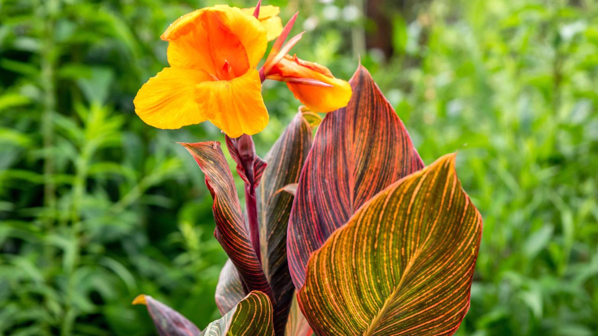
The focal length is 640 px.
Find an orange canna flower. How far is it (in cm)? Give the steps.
Pixel: (209, 74)
Edges: (169, 128), (250, 15)
Size in pixels = sqrt((250 - 169)^2 + (128 - 15)^2) = 139 px
Actual size ≈ 11.6 cm
Distance from the camera = focal length * actual size / size in pixels = 640 * 11.6 / 139 = 53.4 cm
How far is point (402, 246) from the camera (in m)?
0.513
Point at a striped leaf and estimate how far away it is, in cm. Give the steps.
Pixel: (346, 168)
Edges: (290, 274), (386, 100)
Size in pixels = sqrt((386 - 290)^2 + (274 - 100)^2) = 199 px
Actual size ≈ 19.0 cm
Distance from the camera = focal length * actual size / size in pixels = 640 * 19.0 / 199 = 61.1 cm
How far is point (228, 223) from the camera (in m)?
0.542
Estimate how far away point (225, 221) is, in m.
0.540
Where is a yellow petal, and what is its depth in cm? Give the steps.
Pixel: (215, 39)
Edges: (162, 38), (266, 40)
Size in pixels = sqrt((266 - 162)^2 + (40 - 38)^2) = 104 px
Actual size ≈ 8.8 cm
Distance from the camera = focal length * actual size / size in pixels = 640 * 8.8 / 104 = 54.2 cm
